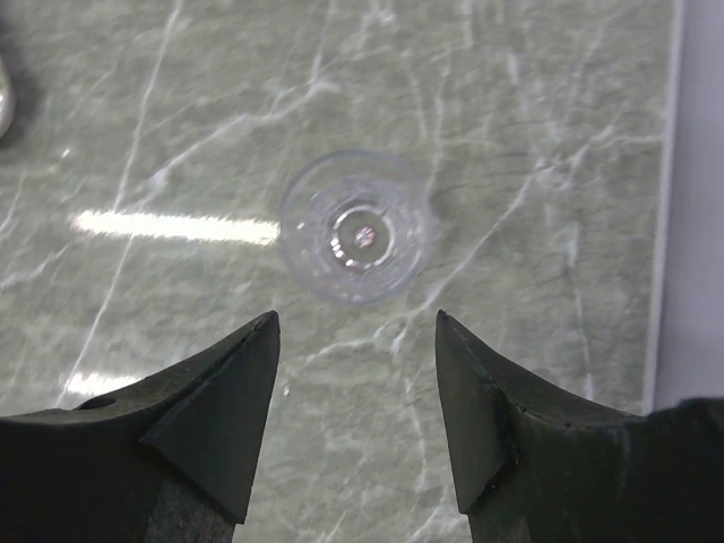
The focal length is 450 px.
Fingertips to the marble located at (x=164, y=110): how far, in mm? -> 275mm
